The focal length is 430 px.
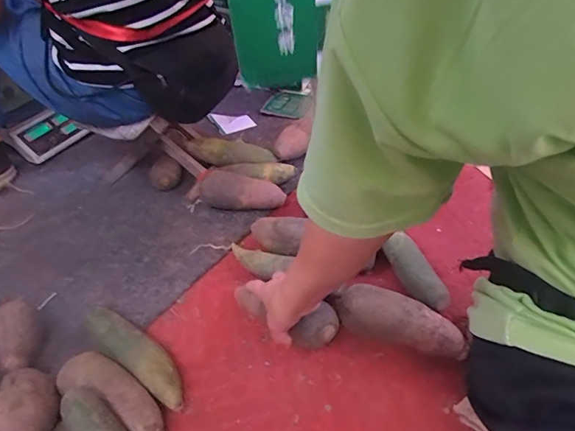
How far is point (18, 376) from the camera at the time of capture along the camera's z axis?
21.66 inches

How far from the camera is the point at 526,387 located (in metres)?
0.245

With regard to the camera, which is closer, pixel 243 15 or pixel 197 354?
pixel 243 15

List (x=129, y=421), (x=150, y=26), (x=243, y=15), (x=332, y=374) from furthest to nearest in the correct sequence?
(x=150, y=26) > (x=332, y=374) > (x=129, y=421) > (x=243, y=15)

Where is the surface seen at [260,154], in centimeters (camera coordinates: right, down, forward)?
(-6.2, -14.0, 98.2)

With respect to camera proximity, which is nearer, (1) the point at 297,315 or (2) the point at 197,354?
(1) the point at 297,315

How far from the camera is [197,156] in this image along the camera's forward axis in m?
0.979

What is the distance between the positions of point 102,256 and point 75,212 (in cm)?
17.5

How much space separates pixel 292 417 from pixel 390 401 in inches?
5.14

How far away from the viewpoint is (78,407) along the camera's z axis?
493 millimetres

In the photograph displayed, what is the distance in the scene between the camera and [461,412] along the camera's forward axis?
36.9 centimetres

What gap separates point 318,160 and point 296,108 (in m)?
0.986

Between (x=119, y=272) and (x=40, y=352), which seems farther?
(x=119, y=272)

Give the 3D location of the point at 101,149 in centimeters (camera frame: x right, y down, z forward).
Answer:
(-51.4, -18.1, 117.2)

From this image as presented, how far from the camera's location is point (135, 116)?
80.3 cm

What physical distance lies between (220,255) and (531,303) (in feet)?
1.943

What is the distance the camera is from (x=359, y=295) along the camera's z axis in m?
0.613

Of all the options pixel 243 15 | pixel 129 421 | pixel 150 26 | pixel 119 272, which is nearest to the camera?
pixel 243 15

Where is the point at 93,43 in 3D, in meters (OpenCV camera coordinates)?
(-0.322, -0.286, 0.702)

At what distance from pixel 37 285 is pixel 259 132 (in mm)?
655

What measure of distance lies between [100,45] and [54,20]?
0.283ft

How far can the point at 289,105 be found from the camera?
1265mm

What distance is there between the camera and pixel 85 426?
19.11 inches
